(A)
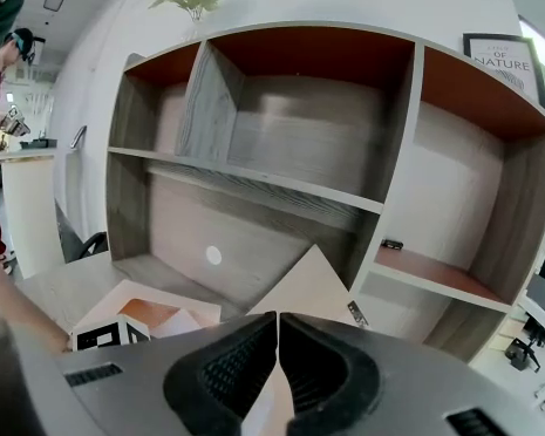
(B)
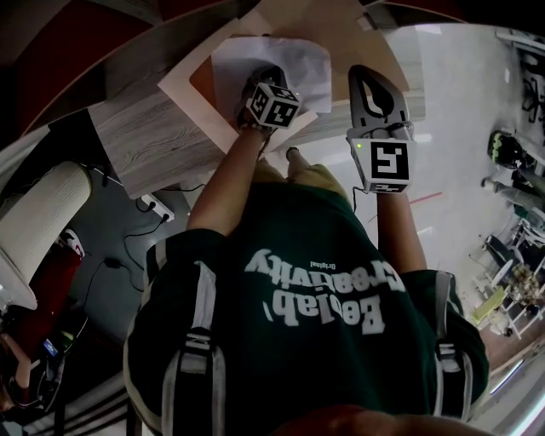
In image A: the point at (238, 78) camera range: 0.321 meters
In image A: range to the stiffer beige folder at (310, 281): 0.268 meters
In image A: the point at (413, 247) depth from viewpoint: 0.274 meters
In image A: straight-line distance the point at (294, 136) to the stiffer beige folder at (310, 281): 0.266 meters
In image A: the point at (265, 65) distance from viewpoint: 0.281 meters
